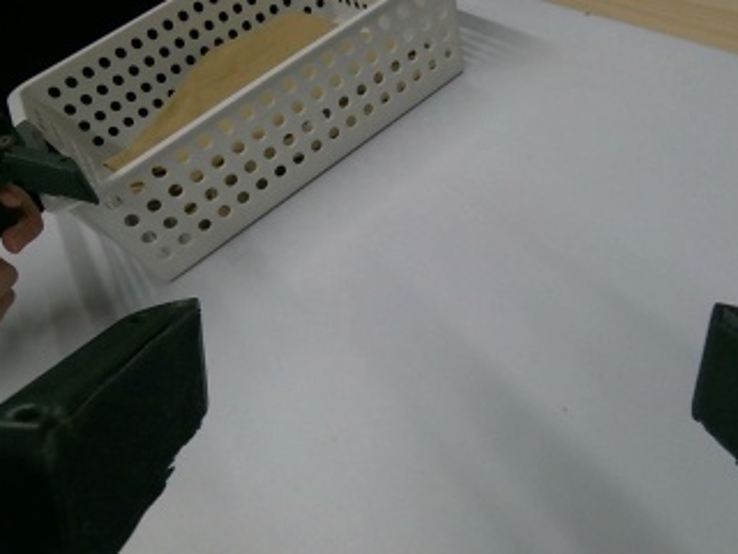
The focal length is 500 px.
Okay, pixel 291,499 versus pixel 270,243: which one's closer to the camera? Pixel 291,499.
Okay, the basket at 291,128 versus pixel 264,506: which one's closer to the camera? Pixel 264,506.
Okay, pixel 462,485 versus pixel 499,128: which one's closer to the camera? Pixel 462,485.
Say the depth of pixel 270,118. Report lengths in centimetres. 30.8 cm.
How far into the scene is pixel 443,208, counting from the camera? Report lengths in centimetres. 30.2 cm.
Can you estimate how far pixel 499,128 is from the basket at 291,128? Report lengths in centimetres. 13.6 cm.
